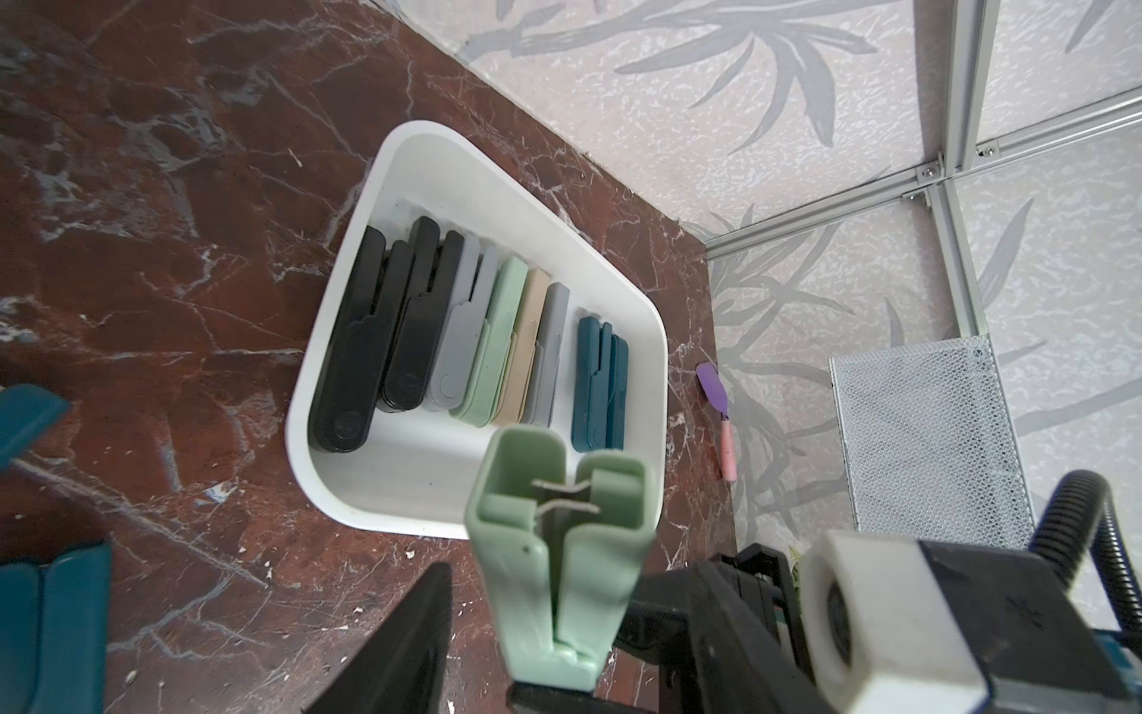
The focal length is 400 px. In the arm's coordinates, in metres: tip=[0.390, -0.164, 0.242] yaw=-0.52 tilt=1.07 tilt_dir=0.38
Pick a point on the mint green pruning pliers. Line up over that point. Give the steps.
Mint green pruning pliers: at (557, 557)
Going straight down, the gripper lands at: (569, 581)
Offset right in the image ≈ -0.008 m
Offset up in the image ≈ 0.007 m
Image right, in the arm's axes = (cos(yaw), sin(yaw)) = (cos(-0.52), sin(-0.52)) = (0.868, -0.497)
Image up, in the arm's axes = (-sin(yaw), cos(yaw)) = (0.497, 0.868)
Move = offset right × image right + offset up × image up = -0.008 × (0.868, -0.497) + 0.007 × (0.497, 0.868) = (-0.003, 0.010) m
Target = tip + move = (0.390, -0.164) + (-0.003, 0.010) = (0.387, -0.154) m
Distance to move = √((-0.003)² + 0.010²) = 0.010 m
Lined up before the move (within 0.02 m)? 0.010 < 0.02, so yes
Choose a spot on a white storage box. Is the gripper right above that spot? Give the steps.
White storage box: at (301, 399)
Going straight down, the gripper lands at: (569, 581)
Offset right in the image ≈ -0.021 m
Offset up in the image ≈ 0.057 m
Image right, in the arm's axes = (cos(yaw), sin(yaw)) = (cos(-0.52), sin(-0.52)) = (0.868, -0.497)
Image up, in the arm's axes = (-sin(yaw), cos(yaw)) = (0.497, 0.868)
Move = offset right × image right + offset up × image up = -0.021 × (0.868, -0.497) + 0.057 × (0.497, 0.868) = (0.010, 0.060) m
Target = tip + move = (0.390, -0.164) + (0.010, 0.060) = (0.400, -0.104) m
Distance to move = √(0.010² + 0.060²) = 0.061 m
Lined up (within 0.02 m)? 0.061 ≥ 0.02, so no
